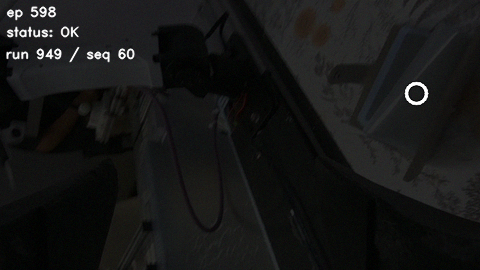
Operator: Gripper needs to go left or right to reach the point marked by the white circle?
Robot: It's right for the point marked by the white circle.
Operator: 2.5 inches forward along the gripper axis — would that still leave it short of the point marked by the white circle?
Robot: Yes
